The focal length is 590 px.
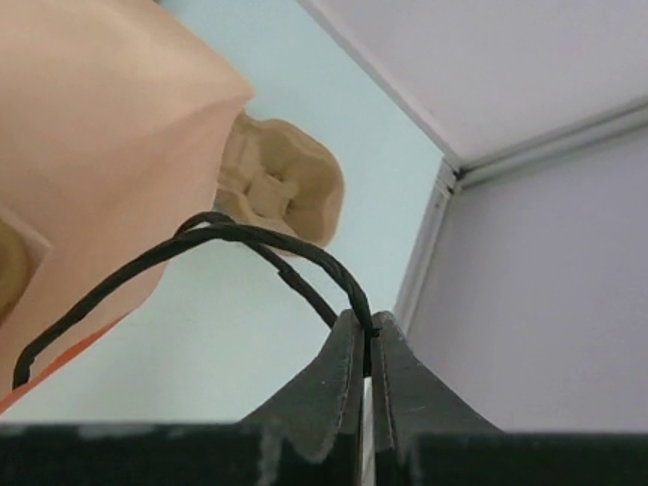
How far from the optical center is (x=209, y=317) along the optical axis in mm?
495

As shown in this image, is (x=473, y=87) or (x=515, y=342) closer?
(x=515, y=342)

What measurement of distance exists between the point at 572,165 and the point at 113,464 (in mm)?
715

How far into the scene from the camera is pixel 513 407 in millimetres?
534

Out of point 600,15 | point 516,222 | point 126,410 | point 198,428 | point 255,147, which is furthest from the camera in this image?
point 516,222

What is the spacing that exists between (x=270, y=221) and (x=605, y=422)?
1.049 feet

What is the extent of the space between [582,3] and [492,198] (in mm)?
261

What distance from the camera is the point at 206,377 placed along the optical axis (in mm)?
482

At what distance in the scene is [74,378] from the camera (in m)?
0.420

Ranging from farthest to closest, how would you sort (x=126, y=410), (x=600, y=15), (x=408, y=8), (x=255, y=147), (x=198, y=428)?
(x=408, y=8) > (x=600, y=15) > (x=255, y=147) > (x=126, y=410) > (x=198, y=428)

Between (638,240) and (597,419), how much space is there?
0.183m

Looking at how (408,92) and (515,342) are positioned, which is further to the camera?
(408,92)

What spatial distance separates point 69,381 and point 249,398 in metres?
0.146

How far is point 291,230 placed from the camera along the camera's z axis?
0.486 metres

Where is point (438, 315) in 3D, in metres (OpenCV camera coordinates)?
(0.136, 0.086, 0.684)

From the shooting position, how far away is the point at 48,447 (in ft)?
0.115

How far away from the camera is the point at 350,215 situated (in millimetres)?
620

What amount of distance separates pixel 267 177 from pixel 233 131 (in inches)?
2.48

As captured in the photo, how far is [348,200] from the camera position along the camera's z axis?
0.623 meters

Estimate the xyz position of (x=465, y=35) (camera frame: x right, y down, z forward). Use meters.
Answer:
(0.155, -0.226, 0.631)

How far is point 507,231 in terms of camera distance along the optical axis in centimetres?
68.6

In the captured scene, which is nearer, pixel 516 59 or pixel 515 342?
pixel 515 342

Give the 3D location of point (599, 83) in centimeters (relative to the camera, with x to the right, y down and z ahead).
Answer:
(30.2, -17.6, 62.1)
